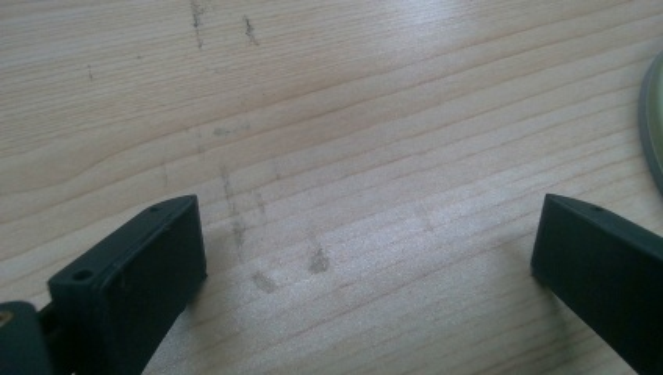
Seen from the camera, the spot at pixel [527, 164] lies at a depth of 11.3 cm.
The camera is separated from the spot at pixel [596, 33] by 13.9 cm.
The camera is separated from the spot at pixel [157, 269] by 6.8 cm.
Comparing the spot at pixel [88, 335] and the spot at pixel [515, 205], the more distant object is the spot at pixel [515, 205].
